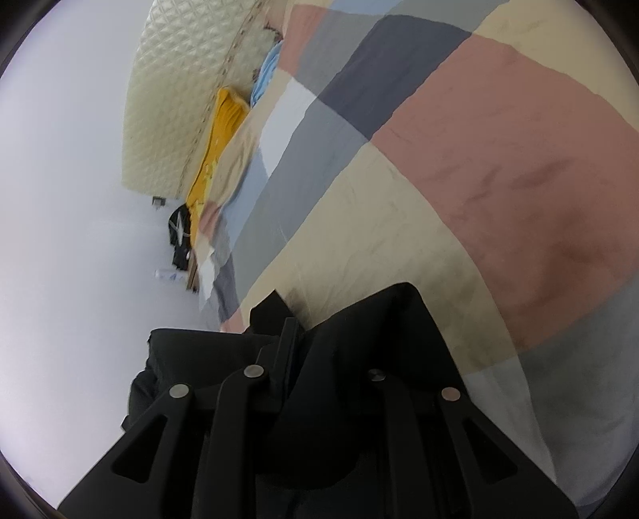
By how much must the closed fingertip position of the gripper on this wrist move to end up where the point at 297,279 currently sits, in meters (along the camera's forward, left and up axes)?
(0.208, 0.027, 0.016)

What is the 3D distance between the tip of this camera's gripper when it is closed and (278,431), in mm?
71

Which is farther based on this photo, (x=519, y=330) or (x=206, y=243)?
(x=206, y=243)

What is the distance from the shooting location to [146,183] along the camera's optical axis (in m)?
0.96

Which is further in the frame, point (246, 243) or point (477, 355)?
point (246, 243)

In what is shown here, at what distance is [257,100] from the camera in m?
0.59

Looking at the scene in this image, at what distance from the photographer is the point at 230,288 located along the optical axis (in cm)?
61.0

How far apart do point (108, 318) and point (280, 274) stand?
54.09 inches

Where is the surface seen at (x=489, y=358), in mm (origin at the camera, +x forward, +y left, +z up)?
(126, -116, -63)

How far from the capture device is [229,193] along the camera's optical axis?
25.15 inches

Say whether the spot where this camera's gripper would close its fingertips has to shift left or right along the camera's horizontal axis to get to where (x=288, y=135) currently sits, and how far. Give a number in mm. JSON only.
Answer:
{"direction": "left", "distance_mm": 51}

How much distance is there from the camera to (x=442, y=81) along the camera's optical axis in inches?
6.23

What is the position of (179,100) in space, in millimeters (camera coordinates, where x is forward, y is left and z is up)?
(647, 499, 601)

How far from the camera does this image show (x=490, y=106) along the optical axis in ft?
0.41

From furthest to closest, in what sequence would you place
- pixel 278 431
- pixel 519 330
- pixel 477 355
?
pixel 477 355
pixel 519 330
pixel 278 431

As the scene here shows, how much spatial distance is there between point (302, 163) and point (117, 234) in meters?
1.60

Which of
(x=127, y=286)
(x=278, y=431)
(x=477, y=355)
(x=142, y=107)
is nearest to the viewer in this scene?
(x=278, y=431)

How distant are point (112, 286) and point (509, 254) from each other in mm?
1707

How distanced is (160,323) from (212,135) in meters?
1.11

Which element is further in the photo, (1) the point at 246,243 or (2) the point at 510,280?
(1) the point at 246,243

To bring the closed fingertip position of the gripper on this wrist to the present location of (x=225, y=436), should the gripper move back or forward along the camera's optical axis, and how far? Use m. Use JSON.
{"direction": "back", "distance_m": 0.082}

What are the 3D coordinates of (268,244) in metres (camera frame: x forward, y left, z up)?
(0.425, 0.083, 0.034)

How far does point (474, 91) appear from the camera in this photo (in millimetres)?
134

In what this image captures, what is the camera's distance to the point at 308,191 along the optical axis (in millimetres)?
331

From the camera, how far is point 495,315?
0.13 metres

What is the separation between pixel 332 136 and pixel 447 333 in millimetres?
265
